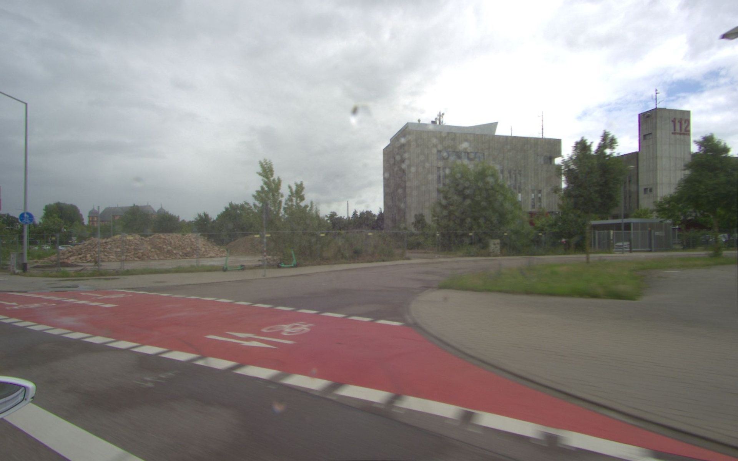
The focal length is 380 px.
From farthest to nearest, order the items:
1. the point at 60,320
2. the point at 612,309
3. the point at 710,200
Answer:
the point at 710,200 > the point at 612,309 > the point at 60,320

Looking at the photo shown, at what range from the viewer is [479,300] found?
9.51 meters

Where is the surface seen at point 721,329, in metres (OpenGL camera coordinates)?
(5.55, -1.40, -5.95)

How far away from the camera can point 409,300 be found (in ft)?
32.0

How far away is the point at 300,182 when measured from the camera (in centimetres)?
2523

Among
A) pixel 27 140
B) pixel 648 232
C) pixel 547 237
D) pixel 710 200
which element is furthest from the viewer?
pixel 648 232

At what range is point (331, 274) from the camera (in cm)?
1741

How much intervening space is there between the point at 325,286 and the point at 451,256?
65.9 ft

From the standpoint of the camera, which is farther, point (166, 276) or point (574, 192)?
point (574, 192)

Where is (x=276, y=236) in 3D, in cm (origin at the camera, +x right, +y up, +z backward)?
(-573, 8, -2328)

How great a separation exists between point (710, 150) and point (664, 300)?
66.9ft

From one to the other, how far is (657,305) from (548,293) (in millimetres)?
2441

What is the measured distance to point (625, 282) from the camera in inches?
430

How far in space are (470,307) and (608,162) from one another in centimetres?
1429

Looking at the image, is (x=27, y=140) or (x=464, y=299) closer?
(x=464, y=299)

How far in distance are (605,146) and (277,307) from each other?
17.8 m

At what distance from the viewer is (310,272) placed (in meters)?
18.9

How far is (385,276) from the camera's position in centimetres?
1543

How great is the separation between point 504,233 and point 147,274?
2838cm

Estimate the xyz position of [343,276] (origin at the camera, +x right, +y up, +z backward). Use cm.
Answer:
(-109, -158, -1618)

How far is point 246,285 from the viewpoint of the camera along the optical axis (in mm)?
12919

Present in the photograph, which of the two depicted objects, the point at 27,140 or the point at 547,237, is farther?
the point at 547,237

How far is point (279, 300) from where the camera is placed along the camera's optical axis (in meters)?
9.63
